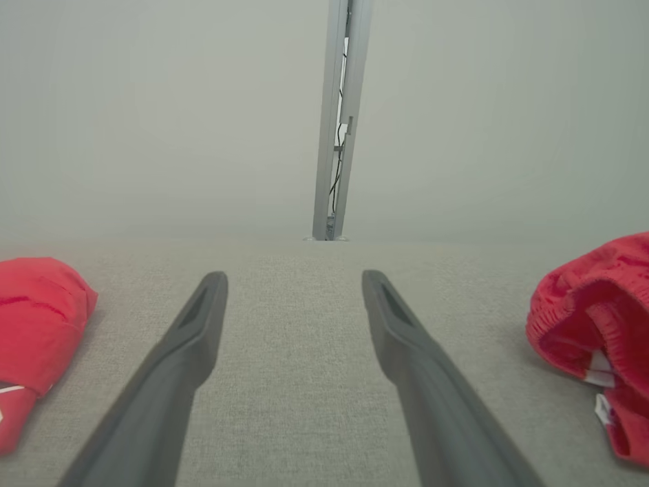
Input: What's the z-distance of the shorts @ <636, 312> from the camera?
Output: About 21.8 cm
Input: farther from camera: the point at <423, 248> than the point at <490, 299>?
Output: Yep
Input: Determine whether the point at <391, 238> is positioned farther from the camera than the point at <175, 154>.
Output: Yep
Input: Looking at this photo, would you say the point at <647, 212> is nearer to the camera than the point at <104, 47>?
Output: Nope
